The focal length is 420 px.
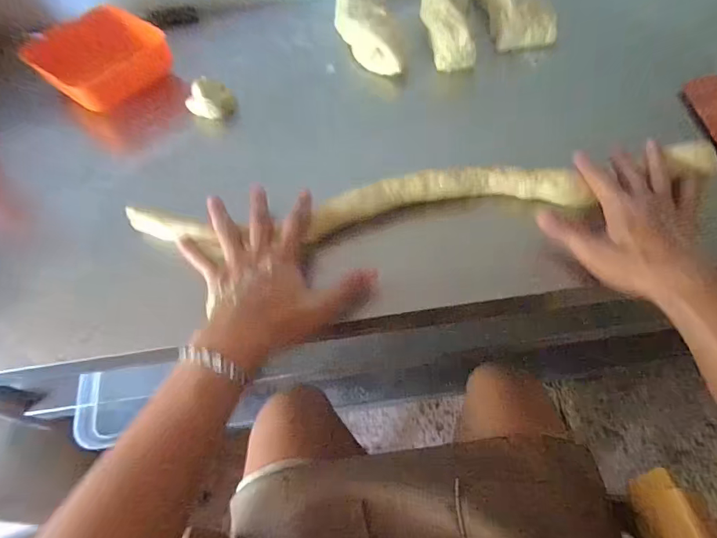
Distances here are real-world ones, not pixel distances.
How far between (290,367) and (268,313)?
58.4 centimetres

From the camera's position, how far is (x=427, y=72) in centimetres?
60.1

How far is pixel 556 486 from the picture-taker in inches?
18.59

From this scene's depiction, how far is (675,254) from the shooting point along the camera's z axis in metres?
0.337

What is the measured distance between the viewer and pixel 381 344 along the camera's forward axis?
988 mm

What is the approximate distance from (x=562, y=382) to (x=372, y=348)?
1.721 feet

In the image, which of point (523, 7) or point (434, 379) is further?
point (434, 379)

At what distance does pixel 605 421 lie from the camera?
1.026 m

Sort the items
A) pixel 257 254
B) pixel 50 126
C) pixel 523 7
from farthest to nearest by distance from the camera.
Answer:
pixel 50 126, pixel 523 7, pixel 257 254

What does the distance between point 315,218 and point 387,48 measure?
297 mm

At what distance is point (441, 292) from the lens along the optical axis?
0.463 metres

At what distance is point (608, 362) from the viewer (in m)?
1.047

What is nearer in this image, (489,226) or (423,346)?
(489,226)

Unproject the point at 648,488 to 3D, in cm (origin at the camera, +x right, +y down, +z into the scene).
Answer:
(31.7, 23.9, 43.7)

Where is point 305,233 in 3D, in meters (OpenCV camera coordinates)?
(-0.052, -0.037, 0.437)

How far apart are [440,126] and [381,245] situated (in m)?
0.257

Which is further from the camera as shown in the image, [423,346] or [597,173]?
[423,346]

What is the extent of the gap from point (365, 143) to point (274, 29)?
0.959ft

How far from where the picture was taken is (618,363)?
104.0 cm

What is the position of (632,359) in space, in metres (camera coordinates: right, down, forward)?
(0.700, 0.230, 1.027)

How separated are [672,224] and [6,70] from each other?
102.9 centimetres

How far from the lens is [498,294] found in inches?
17.62

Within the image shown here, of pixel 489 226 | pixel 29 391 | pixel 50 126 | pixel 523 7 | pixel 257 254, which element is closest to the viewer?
pixel 257 254
